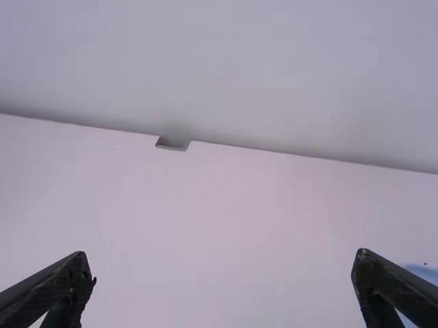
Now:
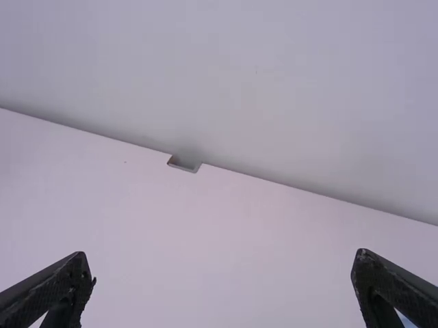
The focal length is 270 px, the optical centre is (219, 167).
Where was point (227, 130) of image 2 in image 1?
[212, 103]
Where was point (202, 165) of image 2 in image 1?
[192, 142]
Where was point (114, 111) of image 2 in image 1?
[96, 99]
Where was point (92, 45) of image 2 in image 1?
[60, 30]
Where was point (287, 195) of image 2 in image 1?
[280, 162]
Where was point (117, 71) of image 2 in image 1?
[90, 55]
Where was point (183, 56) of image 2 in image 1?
[154, 29]
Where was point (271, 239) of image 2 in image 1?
[268, 207]
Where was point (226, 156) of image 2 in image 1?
[215, 131]
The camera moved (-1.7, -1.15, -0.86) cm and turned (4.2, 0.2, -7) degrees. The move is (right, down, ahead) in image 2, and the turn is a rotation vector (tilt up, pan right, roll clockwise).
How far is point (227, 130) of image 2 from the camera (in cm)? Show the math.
Same point in image 1: (212, 103)
Lens distortion: small
With the camera's turn undone = (212, 103) rotated by (-4.2, -0.2, 7) degrees = (218, 123)
Disparity in x = 218 - 227 = -9 px, too small to triangulate
Depth ≈ 49.1 cm
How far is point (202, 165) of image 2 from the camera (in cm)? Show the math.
Same point in image 1: (192, 142)
Lens distortion: small
With the camera's turn undone = (192, 142) rotated by (-4.2, -0.2, 7) degrees = (193, 159)
Disparity in x = 193 - 202 = -9 px, too small to triangulate
Depth ≈ 53.2 cm
